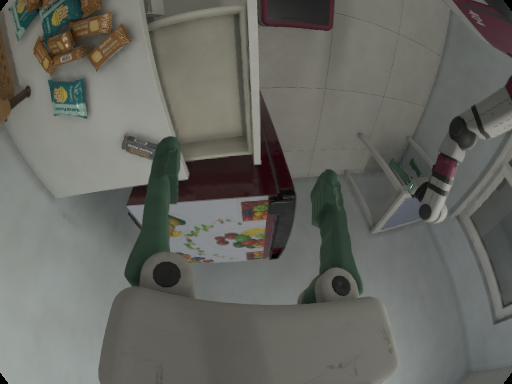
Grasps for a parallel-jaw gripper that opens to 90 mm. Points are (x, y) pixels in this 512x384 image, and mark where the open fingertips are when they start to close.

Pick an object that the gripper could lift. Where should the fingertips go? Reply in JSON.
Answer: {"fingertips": [[103, 37], [117, 58]]}

